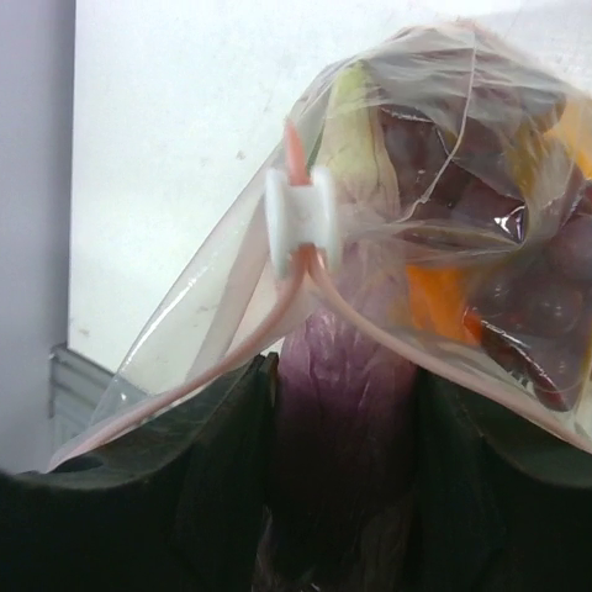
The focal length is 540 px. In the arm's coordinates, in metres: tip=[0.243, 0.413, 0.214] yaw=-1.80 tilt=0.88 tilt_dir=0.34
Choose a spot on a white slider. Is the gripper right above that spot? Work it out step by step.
White slider: pixel (300, 204)
Where the gripper would land: (341, 360)
Error right in the picture ≈ -0.003 m
Error up in the picture ≈ 0.042 m
Picture right, in the arm's axes = (cos(yaw), sin(yaw)) = (cos(-1.80), sin(-1.80)) = (-0.227, -0.974)
Picture up, in the arm's axes = (-sin(yaw), cos(yaw)) = (0.974, -0.227)
Move = error right × picture right + error up × picture up = -0.003 × (-0.227, -0.974) + 0.042 × (0.974, -0.227) = (0.042, -0.007) m
New position = tip + move = (0.243, 0.413) + (0.042, -0.007) = (0.285, 0.406) m
Distance to move = √(0.042² + (-0.007)²) = 0.043 m
Lined up (within 0.02 m)? 0.043 ≥ 0.02, so no
